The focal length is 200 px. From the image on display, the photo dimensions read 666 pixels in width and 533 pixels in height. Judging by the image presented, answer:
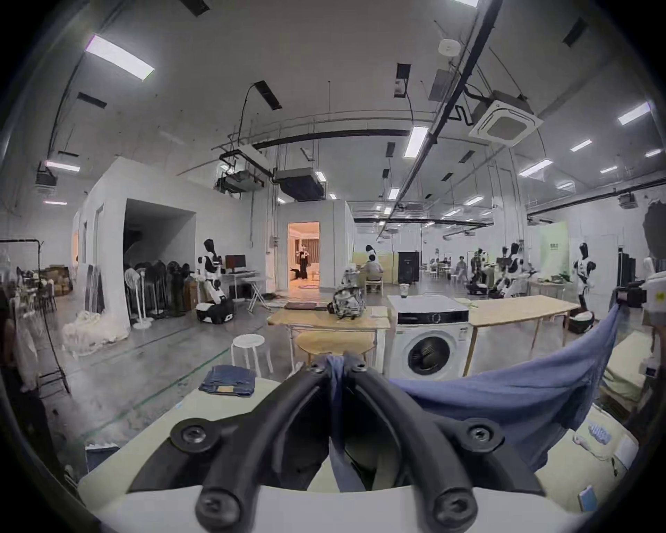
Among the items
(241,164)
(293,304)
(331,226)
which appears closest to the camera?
(293,304)

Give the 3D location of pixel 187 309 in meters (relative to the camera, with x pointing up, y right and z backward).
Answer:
(-0.996, -3.413, -3.737)

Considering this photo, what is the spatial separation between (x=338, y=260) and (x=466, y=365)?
5303mm

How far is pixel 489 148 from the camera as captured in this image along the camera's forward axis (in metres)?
4.65

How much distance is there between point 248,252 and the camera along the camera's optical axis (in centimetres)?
600.8

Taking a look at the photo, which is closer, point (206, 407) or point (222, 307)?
point (206, 407)

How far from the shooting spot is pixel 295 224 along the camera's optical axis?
22.363 feet

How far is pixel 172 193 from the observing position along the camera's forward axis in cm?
324.6

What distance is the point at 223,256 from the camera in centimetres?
502.8

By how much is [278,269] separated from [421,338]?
19.326 ft

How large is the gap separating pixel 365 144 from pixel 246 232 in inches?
202.83

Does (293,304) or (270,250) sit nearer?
(293,304)

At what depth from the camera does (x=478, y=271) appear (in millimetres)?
5495

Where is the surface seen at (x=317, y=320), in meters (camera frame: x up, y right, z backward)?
(-0.429, -0.124, -1.559)

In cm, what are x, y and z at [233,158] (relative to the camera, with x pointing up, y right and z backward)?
(295.6, -271.8, -441.1)

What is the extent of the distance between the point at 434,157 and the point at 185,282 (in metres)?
9.13

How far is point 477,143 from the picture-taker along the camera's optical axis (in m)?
4.75

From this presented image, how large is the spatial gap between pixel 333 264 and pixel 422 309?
5117mm

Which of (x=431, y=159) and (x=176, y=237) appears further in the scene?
(x=431, y=159)

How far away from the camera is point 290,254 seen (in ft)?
22.27

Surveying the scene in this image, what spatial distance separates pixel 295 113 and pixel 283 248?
14.269 feet

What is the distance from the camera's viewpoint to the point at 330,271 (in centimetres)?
645.1

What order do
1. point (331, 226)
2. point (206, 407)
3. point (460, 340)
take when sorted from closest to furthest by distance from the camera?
point (206, 407) < point (460, 340) < point (331, 226)
